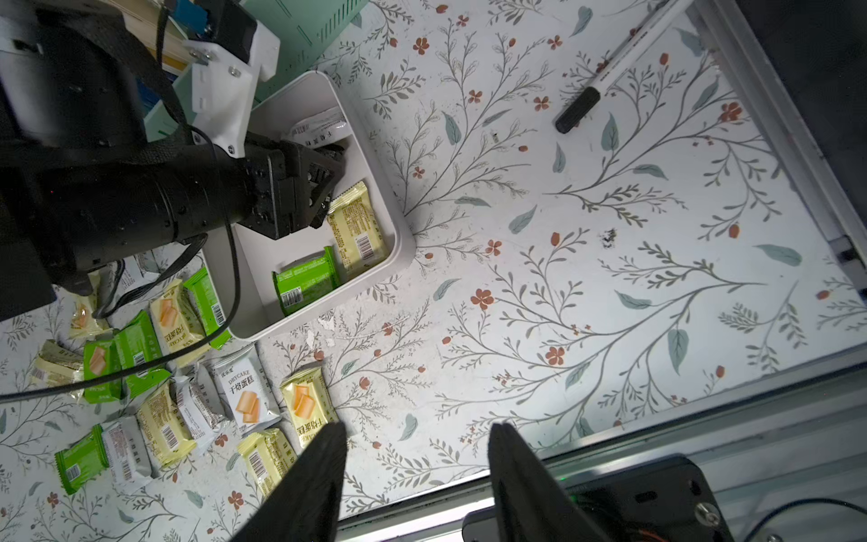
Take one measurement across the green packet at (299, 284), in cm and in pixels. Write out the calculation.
True size ≈ 7.0 cm
Edges: (277, 295), (336, 266)
Apparent size = sqrt((336 - 277)^2 + (295 - 266)^2) = 66 px
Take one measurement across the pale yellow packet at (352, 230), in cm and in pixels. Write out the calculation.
True size ≈ 4.5 cm
Edges: (334, 237), (376, 223)
Apparent size = sqrt((376 - 334)^2 + (237 - 223)^2) = 44 px
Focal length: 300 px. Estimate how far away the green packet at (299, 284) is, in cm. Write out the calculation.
Depth = focal length * true size / apparent size = 300 * 7.0 / 66 = 31.8 cm
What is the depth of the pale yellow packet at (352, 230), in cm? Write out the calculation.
Depth = focal length * true size / apparent size = 300 * 4.5 / 44 = 30.7 cm
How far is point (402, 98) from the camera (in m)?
0.320
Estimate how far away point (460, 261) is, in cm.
29.7
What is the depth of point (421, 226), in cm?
30.8
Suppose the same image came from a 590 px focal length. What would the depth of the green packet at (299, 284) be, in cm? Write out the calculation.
Depth = focal length * true size / apparent size = 590 * 7.0 / 66 = 62.6 cm
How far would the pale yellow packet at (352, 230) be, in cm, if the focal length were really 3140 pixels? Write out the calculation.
Depth = focal length * true size / apparent size = 3140 * 4.5 / 44 = 321.1 cm
